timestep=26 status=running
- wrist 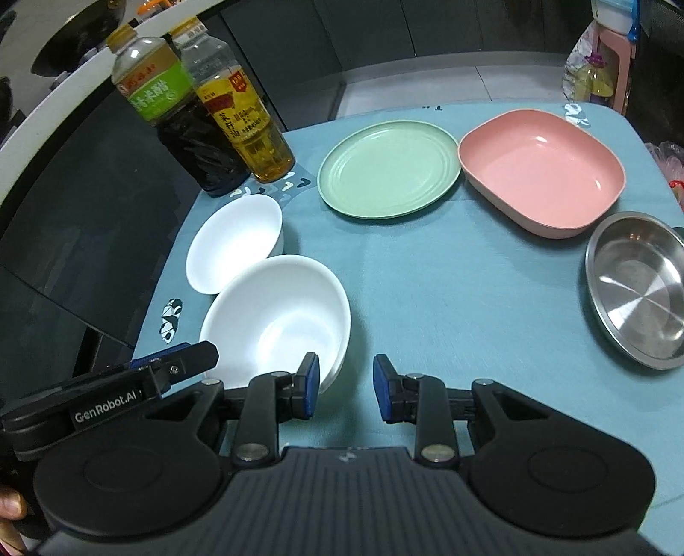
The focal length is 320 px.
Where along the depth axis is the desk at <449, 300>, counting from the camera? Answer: 8.8 in
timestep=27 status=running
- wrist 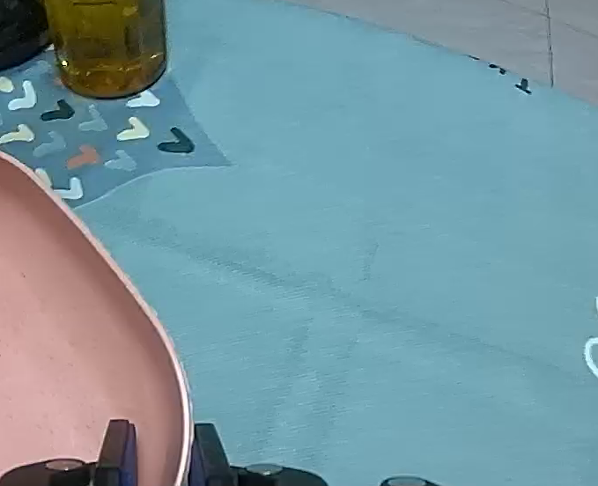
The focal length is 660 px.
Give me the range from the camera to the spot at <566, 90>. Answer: 45.6 in
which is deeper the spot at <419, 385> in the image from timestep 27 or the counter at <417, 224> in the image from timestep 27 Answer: the counter at <417, 224> in the image from timestep 27
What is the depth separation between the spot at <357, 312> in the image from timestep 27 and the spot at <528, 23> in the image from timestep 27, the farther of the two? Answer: 39.4 in
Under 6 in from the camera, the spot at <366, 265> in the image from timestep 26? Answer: no
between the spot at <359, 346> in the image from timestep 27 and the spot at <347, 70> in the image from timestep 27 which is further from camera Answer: the spot at <347, 70> in the image from timestep 27
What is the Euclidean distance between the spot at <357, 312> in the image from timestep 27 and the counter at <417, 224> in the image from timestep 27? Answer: 2.1 in
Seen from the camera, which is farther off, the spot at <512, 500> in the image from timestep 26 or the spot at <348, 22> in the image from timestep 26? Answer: the spot at <348, 22> in the image from timestep 26
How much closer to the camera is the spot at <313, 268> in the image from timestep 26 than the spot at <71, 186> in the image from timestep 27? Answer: 2.1 in
